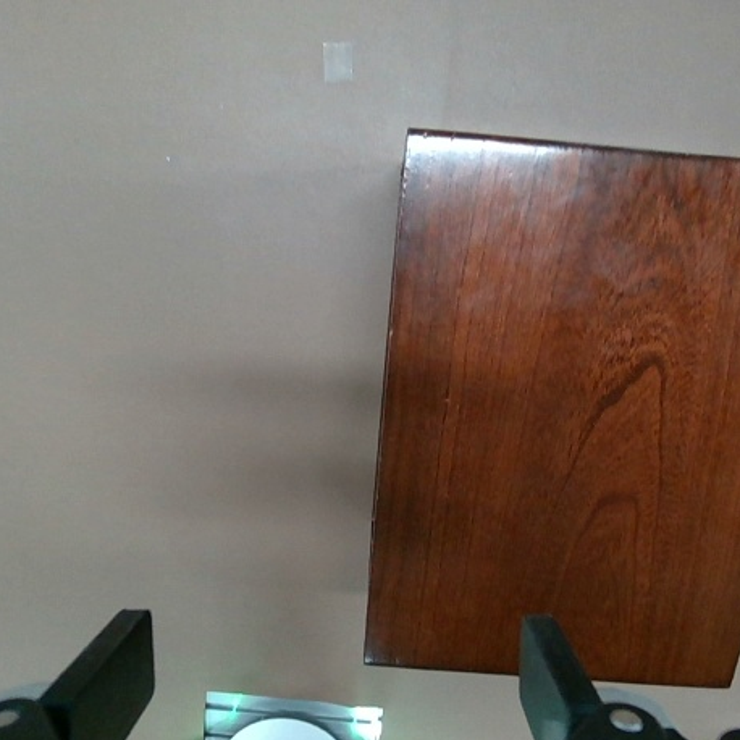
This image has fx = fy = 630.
[INFO] forward fingertip travel left to the box near (608, 404): 21.8 centimetres.
[INFO] lateral correction for the box near (608, 404): Right.
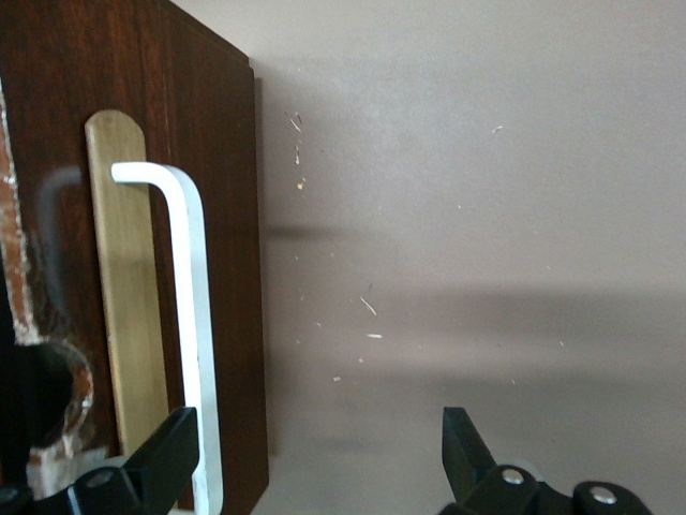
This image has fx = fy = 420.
[INFO] forward fingertip travel left to the white U-shaped handle near (193, 333): 1.1 centimetres.
[INFO] lateral correction for the white U-shaped handle near (193, 333): Left.
